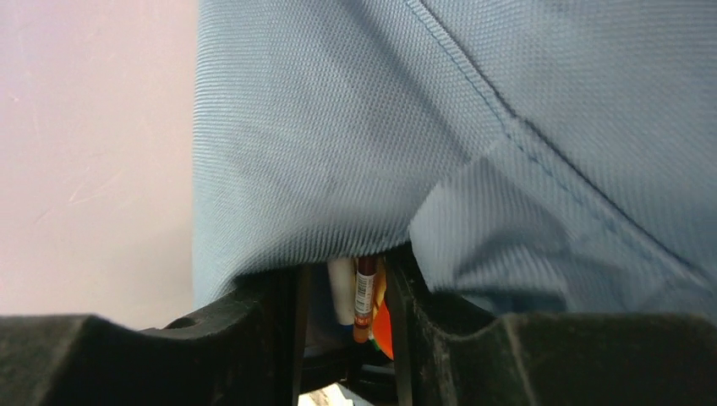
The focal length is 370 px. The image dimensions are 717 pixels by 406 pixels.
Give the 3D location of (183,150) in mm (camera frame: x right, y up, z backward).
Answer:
(-286, 89, -590)

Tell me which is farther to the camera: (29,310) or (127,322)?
(127,322)

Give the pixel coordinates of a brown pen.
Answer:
(364, 292)

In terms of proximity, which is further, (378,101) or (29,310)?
(29,310)

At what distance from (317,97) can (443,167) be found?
3.7 centimetres

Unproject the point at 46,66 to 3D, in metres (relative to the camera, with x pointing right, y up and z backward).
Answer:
(-0.402, 0.178, -0.463)

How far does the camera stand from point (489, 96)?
8.3cm

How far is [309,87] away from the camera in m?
0.10

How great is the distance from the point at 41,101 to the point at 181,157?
0.599ft

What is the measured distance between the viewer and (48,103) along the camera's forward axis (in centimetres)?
47.7

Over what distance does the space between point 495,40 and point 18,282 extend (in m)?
0.70

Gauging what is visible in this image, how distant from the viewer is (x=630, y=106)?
0.237 feet

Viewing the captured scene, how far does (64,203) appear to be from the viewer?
0.52 meters

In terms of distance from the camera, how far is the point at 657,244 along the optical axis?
8.1cm

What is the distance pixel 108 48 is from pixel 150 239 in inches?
11.59

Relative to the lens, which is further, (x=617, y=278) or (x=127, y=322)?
(x=127, y=322)

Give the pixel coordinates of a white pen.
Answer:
(341,292)

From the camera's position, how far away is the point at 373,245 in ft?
0.33

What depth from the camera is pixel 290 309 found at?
107 millimetres
